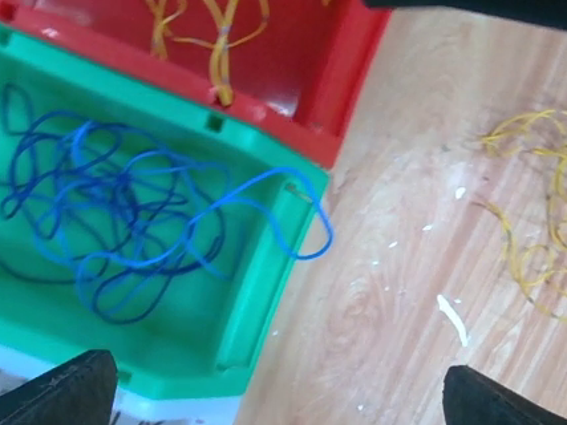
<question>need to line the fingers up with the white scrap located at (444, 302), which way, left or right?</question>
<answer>Right</answer>
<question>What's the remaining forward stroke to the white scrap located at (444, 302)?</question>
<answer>13 cm</answer>
